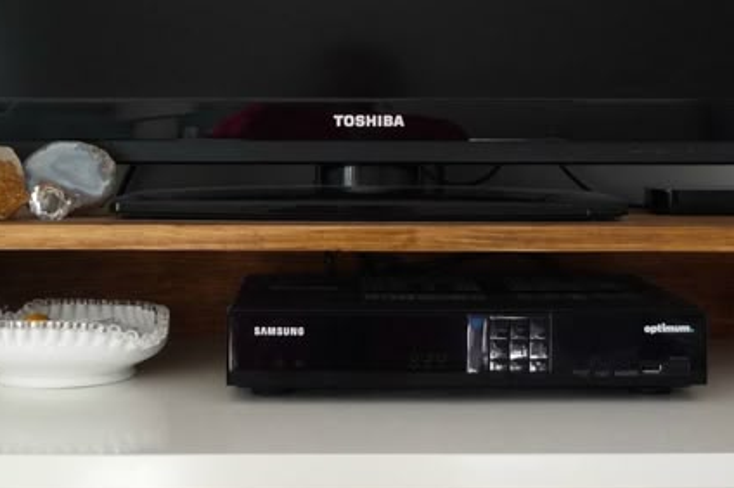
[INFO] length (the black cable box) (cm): 35
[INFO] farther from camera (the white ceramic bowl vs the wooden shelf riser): wooden shelf riser
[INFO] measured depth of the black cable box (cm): 125
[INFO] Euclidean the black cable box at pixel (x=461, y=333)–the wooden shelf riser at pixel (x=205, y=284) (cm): 39
